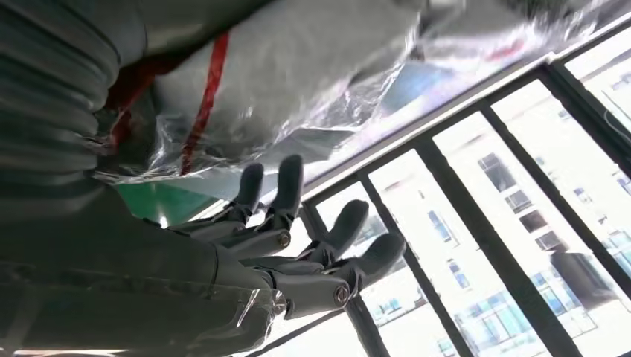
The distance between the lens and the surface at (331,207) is 2680 mm.
